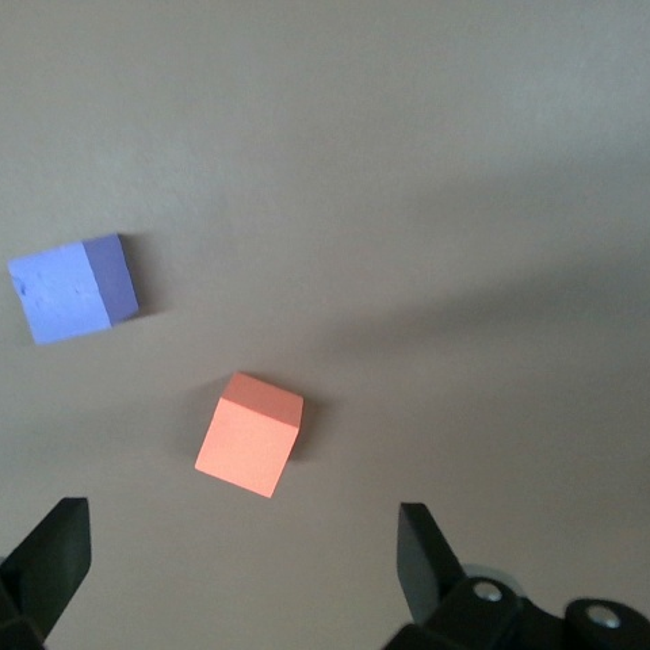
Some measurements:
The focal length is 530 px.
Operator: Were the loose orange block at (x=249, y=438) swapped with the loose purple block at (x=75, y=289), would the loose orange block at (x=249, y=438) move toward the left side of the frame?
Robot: yes
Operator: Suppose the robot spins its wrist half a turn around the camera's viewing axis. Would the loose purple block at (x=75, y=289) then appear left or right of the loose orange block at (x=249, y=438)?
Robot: right
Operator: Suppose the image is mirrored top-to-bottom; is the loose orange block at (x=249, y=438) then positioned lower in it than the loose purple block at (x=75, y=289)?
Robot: no
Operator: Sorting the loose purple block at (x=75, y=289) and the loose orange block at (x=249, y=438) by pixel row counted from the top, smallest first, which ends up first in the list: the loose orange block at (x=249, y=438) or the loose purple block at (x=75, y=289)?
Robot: the loose purple block
